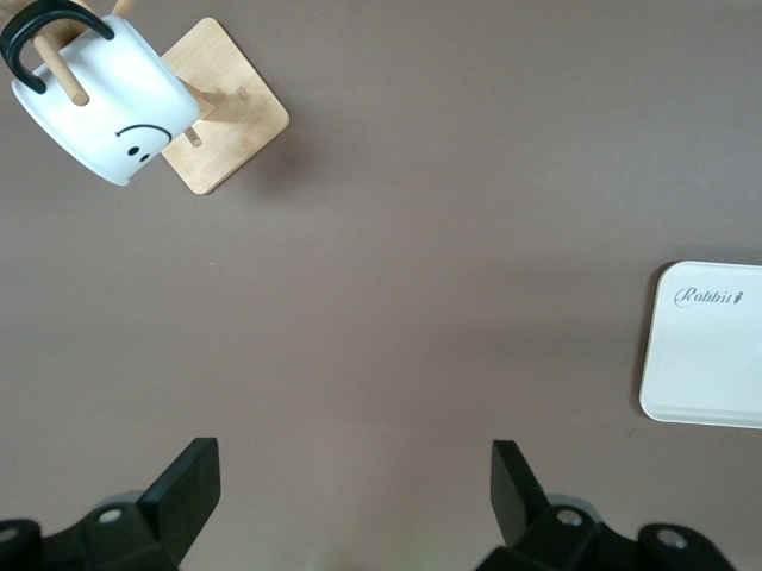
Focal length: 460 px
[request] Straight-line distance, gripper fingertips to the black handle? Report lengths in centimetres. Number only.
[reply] 32.6
